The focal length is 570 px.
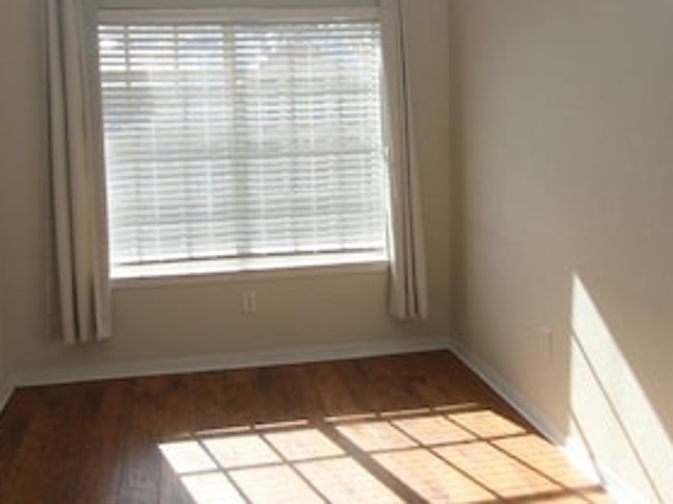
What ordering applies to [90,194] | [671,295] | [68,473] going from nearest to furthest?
[671,295]
[68,473]
[90,194]

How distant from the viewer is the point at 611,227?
213 cm

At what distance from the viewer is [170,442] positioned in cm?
261

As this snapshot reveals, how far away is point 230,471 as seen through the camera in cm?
242

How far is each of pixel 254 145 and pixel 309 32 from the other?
2.35ft

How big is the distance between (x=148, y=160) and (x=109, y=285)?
708 millimetres

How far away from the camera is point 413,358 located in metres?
3.49

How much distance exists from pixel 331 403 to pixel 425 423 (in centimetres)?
46

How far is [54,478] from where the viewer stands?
2332 mm

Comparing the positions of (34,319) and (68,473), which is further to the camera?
(34,319)

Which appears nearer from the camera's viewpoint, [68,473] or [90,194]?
[68,473]

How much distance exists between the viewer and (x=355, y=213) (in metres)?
3.38

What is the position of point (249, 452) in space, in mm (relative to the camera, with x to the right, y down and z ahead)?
(-391, 825, 2557)

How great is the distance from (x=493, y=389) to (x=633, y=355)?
112 cm

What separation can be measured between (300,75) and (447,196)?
3.74 ft

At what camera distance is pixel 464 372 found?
10.9 ft

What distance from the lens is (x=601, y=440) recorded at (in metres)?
2.34

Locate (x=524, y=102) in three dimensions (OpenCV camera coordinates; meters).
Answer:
(0.83, -0.70, 2.56)

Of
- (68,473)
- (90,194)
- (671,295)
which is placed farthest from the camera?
(90,194)

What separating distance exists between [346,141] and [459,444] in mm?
1657

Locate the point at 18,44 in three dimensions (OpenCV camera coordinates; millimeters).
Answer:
(-1674, -1092, 2715)

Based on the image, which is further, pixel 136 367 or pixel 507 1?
pixel 136 367

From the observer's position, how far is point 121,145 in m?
2.98
